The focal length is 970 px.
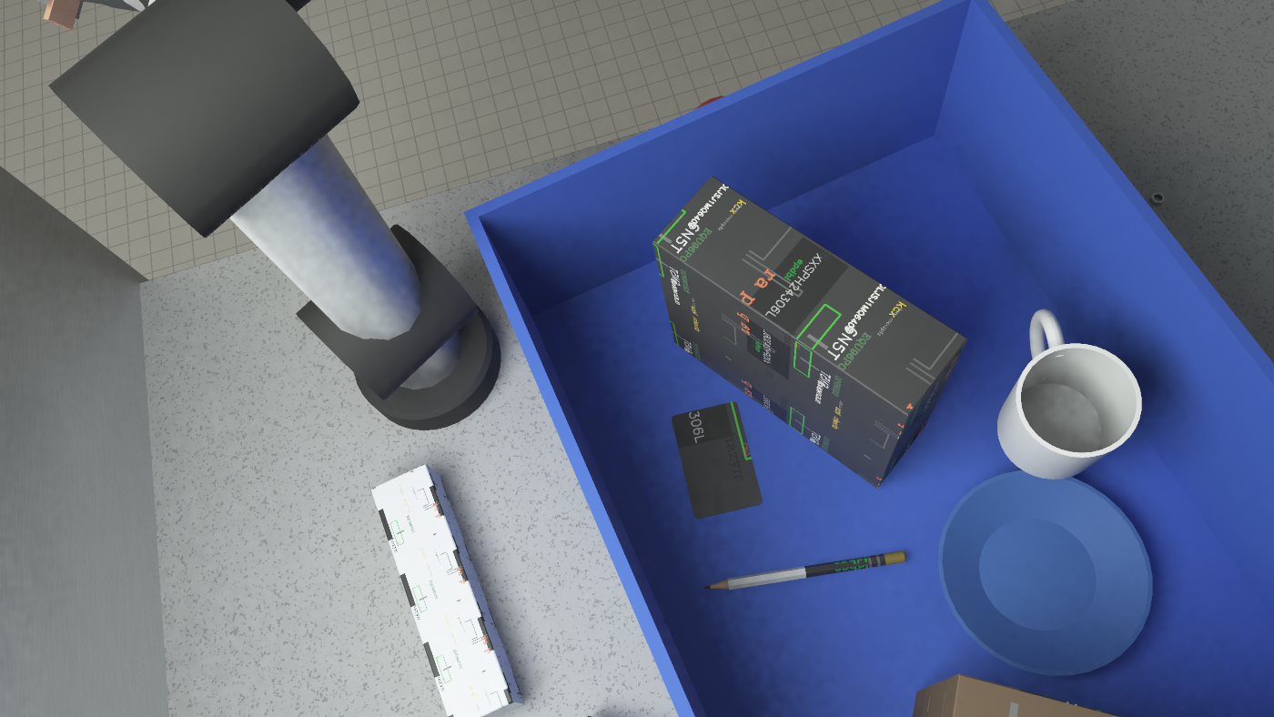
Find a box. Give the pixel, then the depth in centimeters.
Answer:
(446,597), 71.0 centimeters

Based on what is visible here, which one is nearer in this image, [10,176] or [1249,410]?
[1249,410]

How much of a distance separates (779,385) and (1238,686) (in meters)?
0.368

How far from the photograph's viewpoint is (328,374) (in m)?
0.833

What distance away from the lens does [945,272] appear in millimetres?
796

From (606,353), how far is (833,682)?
0.309 meters

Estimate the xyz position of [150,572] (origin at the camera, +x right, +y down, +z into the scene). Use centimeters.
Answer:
(-38.7, 17.0, 77.2)

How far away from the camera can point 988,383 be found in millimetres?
756

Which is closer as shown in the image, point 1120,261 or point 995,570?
point 1120,261

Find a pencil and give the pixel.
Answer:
(811,570)

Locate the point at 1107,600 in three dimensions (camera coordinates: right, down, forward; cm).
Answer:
(32.9, 16.9, 67.9)

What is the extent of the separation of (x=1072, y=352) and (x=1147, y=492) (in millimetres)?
160

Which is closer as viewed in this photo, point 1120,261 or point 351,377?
point 1120,261

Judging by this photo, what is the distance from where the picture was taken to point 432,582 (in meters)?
0.716

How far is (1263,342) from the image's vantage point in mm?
745

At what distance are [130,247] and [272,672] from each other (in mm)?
1384

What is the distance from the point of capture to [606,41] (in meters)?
1.902

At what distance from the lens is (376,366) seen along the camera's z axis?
2.247ft

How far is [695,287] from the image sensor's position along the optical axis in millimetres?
655
